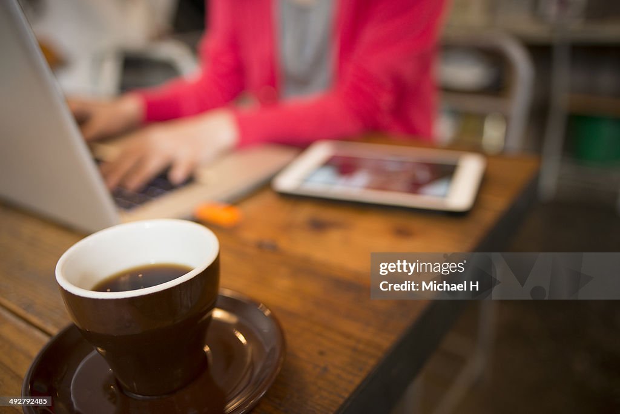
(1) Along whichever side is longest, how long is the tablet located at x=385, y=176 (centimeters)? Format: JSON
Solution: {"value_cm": 18.1}
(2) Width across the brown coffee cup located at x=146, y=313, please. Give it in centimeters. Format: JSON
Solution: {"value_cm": 8.4}
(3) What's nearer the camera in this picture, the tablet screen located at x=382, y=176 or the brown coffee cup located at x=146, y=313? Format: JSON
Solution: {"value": "brown coffee cup"}
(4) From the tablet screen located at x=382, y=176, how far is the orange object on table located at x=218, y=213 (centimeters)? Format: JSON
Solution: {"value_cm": 15.4}
